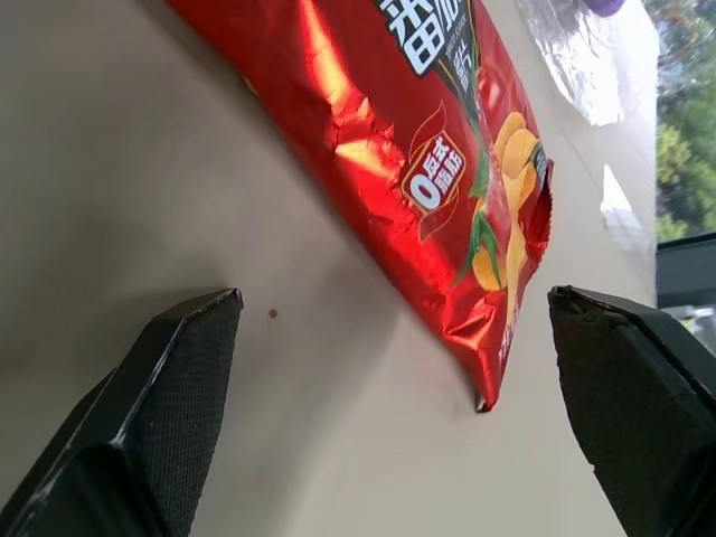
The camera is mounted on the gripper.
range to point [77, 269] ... 80 mm
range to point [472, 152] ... 127 mm
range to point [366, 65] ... 98 mm
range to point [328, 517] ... 107 mm
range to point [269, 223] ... 108 mm
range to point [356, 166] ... 105 mm
